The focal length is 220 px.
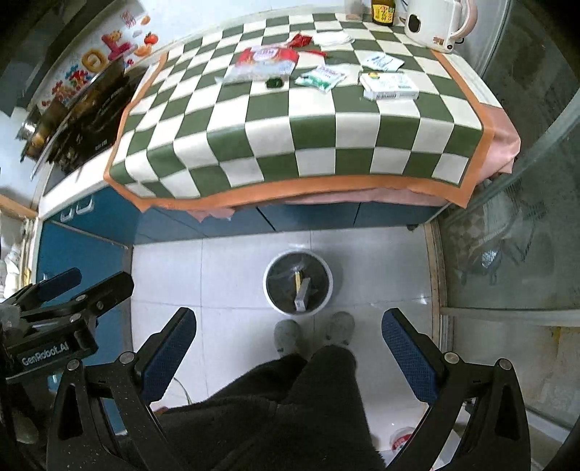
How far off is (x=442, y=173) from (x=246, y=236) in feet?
3.04

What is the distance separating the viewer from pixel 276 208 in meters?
0.72

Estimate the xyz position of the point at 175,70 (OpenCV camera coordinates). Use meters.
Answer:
(-0.332, -0.525, 0.444)

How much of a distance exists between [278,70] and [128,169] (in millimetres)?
383

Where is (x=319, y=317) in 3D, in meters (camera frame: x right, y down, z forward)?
(0.146, 0.322, 0.982)

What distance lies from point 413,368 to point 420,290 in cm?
103.8

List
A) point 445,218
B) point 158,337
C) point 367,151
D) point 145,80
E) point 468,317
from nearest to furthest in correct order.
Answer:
point 158,337 < point 367,151 < point 145,80 < point 468,317 < point 445,218

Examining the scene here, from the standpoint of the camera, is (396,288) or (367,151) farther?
(396,288)

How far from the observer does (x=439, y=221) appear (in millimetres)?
907

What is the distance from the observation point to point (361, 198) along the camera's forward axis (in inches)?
20.00

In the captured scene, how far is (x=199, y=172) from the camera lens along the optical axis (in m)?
0.41

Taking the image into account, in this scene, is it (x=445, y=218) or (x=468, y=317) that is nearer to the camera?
(x=468, y=317)

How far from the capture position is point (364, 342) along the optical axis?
0.92m

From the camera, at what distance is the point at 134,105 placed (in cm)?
42.3

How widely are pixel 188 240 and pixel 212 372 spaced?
0.74 m

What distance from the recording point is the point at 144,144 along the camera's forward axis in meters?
0.37

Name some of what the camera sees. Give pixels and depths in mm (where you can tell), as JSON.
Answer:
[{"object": "glass door", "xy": [525, 217]}, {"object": "white kettle", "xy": [435, 21]}, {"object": "green-and-white packet", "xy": [321, 78], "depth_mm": 325}, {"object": "red-and-white plastic bag", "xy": [261, 65], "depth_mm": 359}, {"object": "round white bin", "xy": [297, 286], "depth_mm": 927}, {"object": "crumpled red wrapper", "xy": [300, 39]}]

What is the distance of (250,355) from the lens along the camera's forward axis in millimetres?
995
